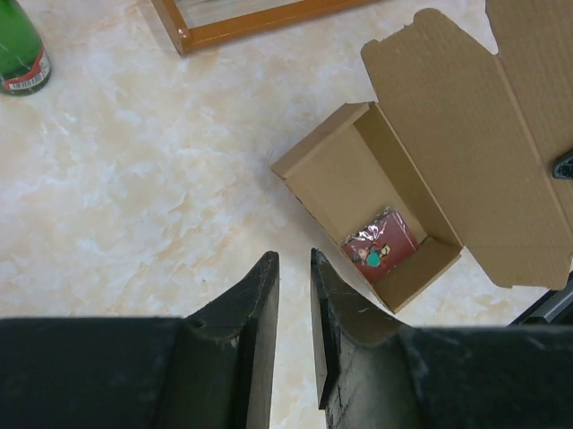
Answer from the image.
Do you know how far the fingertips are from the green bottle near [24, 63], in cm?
31.6
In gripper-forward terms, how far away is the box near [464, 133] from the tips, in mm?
124
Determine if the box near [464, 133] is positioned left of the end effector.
No
